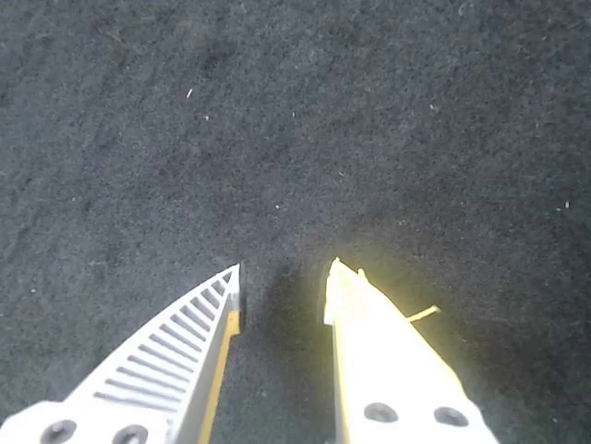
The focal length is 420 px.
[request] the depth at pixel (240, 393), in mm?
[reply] 133
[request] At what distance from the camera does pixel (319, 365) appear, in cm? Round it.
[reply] 13
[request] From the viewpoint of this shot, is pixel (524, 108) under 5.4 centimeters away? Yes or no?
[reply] no
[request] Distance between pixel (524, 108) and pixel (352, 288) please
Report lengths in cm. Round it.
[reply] 8
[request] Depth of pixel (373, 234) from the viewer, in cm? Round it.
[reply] 13
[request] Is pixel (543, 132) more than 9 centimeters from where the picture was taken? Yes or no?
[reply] yes
